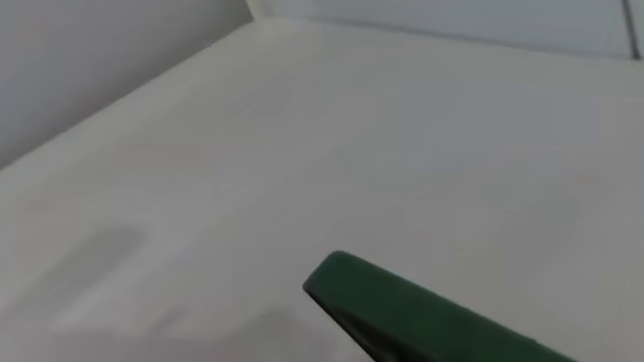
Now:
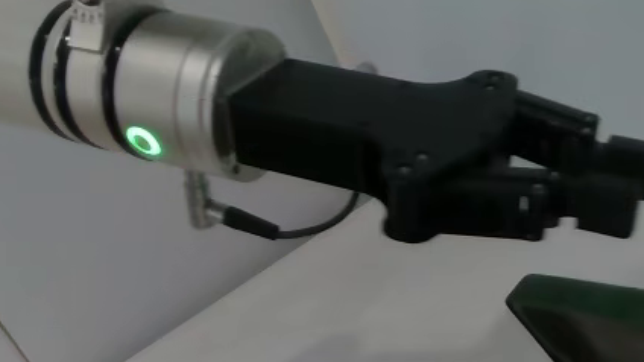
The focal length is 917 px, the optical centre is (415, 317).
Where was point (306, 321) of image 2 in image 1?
[124, 210]
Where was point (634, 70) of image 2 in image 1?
out of view
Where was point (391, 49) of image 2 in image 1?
out of view
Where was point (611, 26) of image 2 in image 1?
out of view
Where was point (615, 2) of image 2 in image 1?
out of view
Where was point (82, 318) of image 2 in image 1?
out of view
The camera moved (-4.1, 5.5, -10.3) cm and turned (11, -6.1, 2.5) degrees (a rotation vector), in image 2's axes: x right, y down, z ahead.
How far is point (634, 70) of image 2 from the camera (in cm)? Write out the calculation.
Same point in image 1: out of view, so can't triangulate
Depth ≈ 67.7 cm
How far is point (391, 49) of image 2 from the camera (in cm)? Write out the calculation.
Same point in image 1: out of view, so can't triangulate
Depth ≈ 85.1 cm
